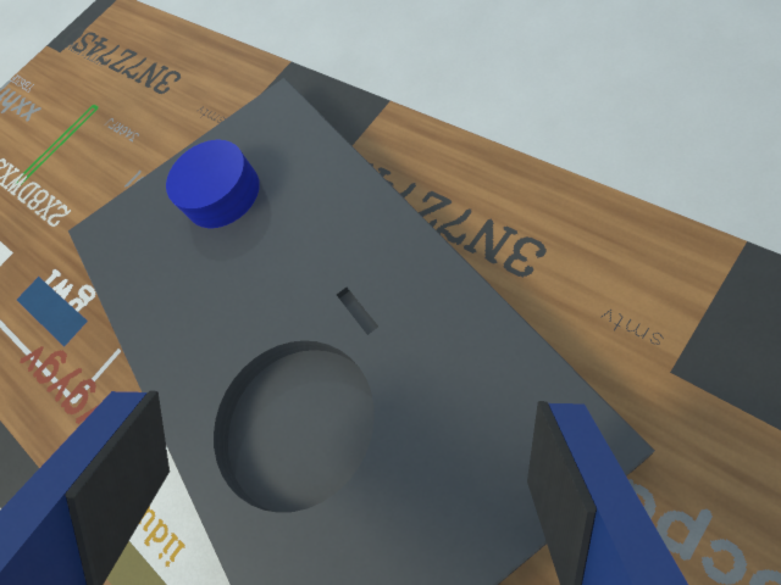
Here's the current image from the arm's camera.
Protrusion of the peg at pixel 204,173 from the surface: 1.3 cm
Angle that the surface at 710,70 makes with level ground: 0 deg
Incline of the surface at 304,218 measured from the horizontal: 0 deg
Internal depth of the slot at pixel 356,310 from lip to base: 0.3 cm
